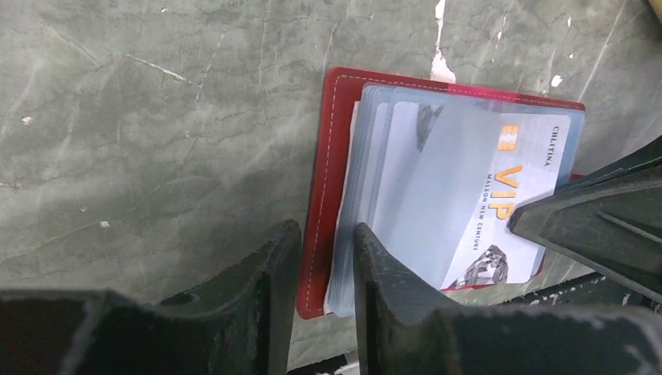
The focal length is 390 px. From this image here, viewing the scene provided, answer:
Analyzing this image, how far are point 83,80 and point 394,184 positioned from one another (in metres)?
0.11

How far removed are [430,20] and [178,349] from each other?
0.491 ft

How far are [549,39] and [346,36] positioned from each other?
11.5 centimetres

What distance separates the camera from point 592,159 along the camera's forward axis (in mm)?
236

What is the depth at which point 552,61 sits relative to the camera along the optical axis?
0.19 m

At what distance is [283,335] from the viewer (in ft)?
0.34

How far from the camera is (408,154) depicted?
5.94 inches

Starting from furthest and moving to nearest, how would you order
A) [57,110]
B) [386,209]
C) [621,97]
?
[621,97]
[386,209]
[57,110]

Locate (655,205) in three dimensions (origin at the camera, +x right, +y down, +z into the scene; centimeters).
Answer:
(14.0, 0.8, 16.2)

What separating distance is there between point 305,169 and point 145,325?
113 millimetres

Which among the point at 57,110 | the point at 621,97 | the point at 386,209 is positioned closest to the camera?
the point at 57,110

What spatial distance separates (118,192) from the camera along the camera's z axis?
0.12 metres

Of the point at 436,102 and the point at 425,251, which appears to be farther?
the point at 425,251

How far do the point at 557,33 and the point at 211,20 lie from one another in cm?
16.7

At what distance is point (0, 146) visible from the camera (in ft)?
0.34

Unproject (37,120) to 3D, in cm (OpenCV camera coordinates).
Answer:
(-8.0, -1.8, 10.7)

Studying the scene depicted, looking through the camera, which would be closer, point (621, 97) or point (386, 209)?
point (386, 209)

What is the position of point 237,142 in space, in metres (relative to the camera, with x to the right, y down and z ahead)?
(-0.032, -0.015, 0.134)

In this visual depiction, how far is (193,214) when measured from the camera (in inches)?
5.30

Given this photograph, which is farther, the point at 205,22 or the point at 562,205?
the point at 562,205

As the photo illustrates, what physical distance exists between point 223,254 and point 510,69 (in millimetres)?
154

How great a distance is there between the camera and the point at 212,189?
0.14 meters

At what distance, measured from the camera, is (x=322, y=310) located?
6.74 inches
